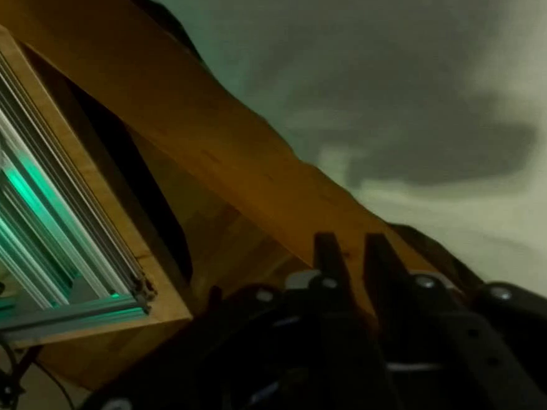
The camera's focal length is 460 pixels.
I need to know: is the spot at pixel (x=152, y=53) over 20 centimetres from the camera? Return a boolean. true
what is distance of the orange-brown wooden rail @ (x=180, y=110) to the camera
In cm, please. around 27.4 centimetres
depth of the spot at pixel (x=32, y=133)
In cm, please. around 41.0 centimetres
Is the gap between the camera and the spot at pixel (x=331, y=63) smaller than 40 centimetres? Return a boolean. true
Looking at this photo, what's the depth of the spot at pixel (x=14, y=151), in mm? around 422 millimetres
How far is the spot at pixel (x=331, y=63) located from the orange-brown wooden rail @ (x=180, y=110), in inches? around 3.7 inches
